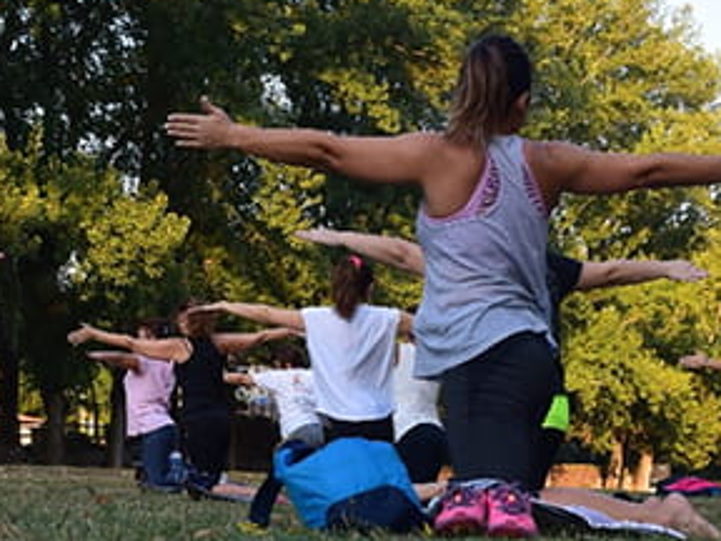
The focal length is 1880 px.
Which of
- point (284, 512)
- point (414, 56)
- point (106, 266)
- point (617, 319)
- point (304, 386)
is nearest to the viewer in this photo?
point (284, 512)

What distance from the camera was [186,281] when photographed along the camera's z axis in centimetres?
3402

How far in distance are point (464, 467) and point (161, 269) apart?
24837 millimetres

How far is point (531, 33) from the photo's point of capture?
43882 mm

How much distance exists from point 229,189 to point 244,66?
3.28 m

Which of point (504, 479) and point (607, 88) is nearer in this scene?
point (504, 479)

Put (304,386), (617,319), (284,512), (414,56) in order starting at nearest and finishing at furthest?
(284,512) < (304,386) < (414,56) < (617,319)

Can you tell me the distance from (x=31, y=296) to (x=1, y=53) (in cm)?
467

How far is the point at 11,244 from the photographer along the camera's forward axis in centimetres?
3083

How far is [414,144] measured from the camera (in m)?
7.77

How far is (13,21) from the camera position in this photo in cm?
3601

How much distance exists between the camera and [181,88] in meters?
35.6

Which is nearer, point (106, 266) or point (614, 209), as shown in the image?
point (106, 266)

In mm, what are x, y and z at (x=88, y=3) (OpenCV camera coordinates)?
(-5249, -5152, 36227)

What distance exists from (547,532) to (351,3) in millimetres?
28289

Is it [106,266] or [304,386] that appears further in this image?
[106,266]

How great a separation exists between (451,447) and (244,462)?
136 ft

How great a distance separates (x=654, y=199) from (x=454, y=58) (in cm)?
1146

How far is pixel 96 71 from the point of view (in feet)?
121

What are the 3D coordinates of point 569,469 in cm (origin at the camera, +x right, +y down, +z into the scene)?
(480, 457, 4340)

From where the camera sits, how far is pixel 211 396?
1741 cm

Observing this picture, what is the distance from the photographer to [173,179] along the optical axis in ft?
121

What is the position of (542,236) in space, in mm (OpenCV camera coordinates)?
(763, -142, 7919)
